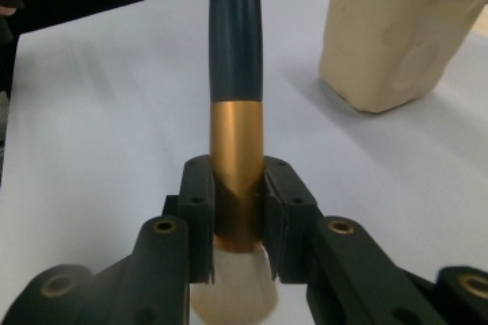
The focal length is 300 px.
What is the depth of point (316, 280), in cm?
6.7
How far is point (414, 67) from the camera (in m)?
0.219
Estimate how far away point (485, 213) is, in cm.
19.2
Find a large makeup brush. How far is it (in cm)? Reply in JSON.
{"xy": [235, 301], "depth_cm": 7.7}
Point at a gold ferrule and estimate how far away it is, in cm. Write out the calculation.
Pixel: (237, 160)
Edge pixels: (237, 102), (237, 251)
Size in pixels = 251 - 102 = 149 px
Real size ~ 4.0 cm
Depth = focal length * real size / size in pixels = 300 * 4.0 / 149 = 8.1 cm
